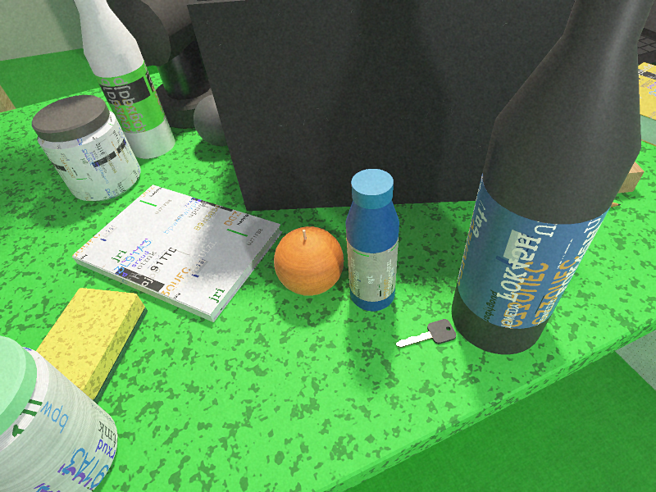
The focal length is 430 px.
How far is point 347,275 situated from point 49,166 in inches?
18.08

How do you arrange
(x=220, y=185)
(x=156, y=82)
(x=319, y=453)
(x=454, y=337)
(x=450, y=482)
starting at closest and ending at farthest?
(x=319, y=453)
(x=454, y=337)
(x=220, y=185)
(x=156, y=82)
(x=450, y=482)

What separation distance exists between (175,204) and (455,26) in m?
0.34

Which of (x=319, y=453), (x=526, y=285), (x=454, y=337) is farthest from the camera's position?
(x=454, y=337)

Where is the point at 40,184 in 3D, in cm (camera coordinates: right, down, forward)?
(-37.8, -8.2, 56.7)

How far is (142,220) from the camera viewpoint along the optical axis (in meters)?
0.48

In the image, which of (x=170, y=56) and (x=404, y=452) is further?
(x=170, y=56)

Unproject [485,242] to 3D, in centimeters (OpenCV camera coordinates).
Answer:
(10.5, -0.2, 28.7)

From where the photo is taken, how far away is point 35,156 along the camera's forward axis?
0.61 meters

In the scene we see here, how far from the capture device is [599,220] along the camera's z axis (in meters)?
0.25

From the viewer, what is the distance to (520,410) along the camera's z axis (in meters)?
0.97

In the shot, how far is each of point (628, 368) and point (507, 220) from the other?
3.342ft

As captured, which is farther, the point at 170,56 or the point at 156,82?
the point at 156,82

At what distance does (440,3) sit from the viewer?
1.096ft

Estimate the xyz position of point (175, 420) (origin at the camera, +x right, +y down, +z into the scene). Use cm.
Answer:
(-12.0, 13.7, 33.8)

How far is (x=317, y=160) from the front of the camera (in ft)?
1.46

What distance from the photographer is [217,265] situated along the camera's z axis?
16.87 inches

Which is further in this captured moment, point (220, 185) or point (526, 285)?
point (220, 185)

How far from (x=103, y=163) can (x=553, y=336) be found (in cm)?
49.9

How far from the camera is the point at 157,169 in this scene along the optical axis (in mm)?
569

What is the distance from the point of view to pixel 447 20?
34.3cm

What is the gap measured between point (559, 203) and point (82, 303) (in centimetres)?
38.7

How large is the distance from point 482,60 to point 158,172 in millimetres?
410
